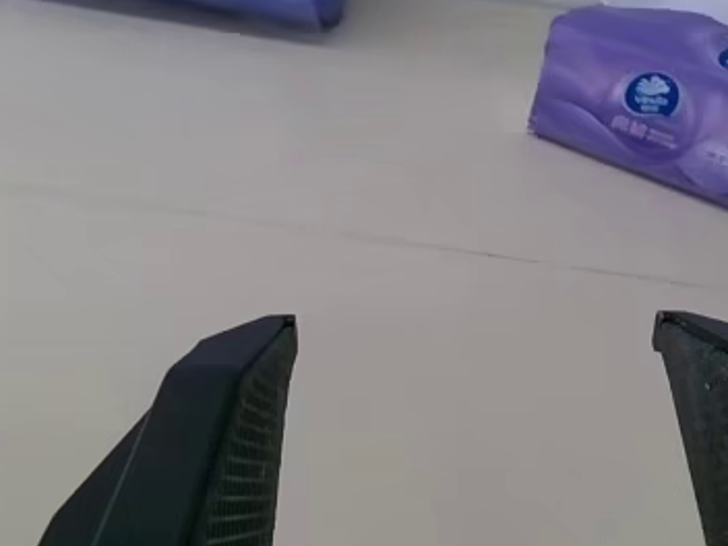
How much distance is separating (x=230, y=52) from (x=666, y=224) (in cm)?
25.6

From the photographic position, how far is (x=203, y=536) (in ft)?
0.211

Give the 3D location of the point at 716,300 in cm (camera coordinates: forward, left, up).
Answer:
(29.2, -12.9, -1.0)

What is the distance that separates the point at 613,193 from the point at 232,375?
313 millimetres

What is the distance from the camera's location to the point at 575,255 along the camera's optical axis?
1.015 ft

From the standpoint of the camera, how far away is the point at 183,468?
0.068 meters

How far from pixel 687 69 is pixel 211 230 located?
8.91 inches

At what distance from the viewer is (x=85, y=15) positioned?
486 mm

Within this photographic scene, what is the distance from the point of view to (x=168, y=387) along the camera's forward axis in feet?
0.255

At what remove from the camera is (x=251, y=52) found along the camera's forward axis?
0.463 metres

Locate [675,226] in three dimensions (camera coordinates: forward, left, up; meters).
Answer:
(0.342, -0.133, 0.020)

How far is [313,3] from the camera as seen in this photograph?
1.524 ft

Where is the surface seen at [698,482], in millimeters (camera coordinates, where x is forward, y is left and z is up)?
(91, -38, -24)

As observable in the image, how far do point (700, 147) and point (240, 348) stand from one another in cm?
32.9

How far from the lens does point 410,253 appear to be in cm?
29.4

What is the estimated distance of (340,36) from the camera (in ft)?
1.666
